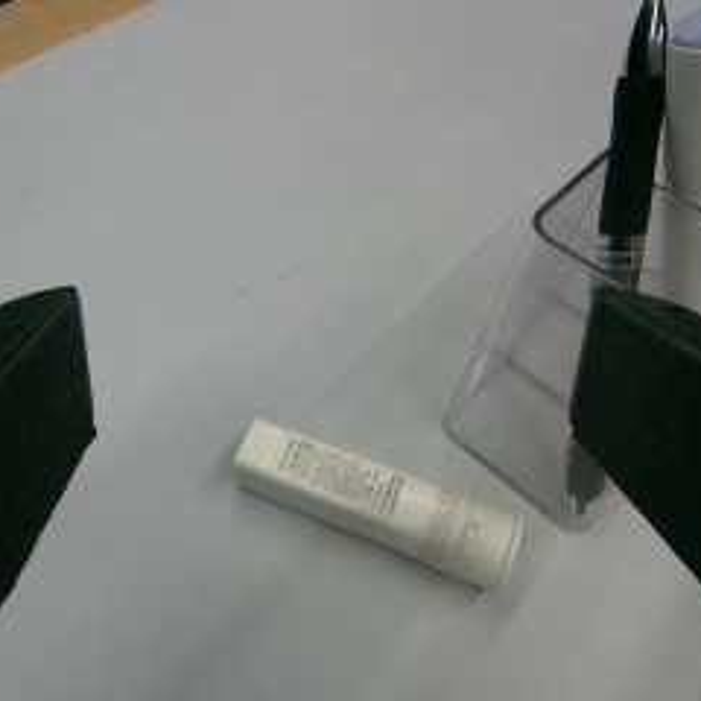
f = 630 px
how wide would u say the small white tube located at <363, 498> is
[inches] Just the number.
0.9

